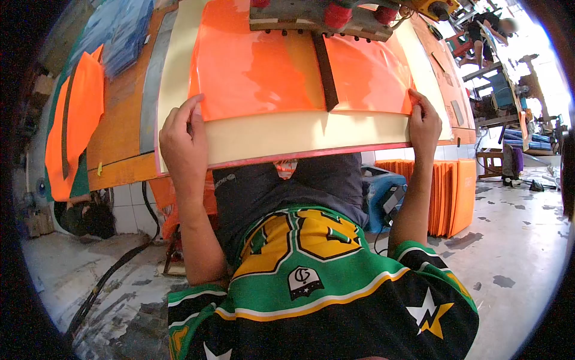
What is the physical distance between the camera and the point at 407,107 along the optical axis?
0.34 meters

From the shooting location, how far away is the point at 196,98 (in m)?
0.25

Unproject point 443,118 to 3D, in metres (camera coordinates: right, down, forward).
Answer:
(0.415, -0.158, 0.368)

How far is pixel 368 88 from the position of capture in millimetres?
324

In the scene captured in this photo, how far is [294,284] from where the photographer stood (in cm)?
23.1

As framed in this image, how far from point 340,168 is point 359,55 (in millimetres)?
281

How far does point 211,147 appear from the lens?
28.8cm

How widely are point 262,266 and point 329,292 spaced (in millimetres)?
123

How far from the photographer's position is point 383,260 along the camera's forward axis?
24.8 cm

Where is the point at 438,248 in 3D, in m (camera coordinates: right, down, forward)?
(0.635, 0.320, 0.577)

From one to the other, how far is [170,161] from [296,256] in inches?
9.85

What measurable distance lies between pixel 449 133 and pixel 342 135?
35.8cm

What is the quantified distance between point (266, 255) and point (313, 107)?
27.3 centimetres

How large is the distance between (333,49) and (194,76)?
279 mm

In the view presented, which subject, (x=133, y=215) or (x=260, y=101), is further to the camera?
(x=133, y=215)

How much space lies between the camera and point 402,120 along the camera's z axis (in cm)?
34.0

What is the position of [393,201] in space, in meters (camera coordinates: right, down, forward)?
(0.396, 0.104, 0.661)

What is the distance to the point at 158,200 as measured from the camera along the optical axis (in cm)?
96.3

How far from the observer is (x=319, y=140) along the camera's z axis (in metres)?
0.31
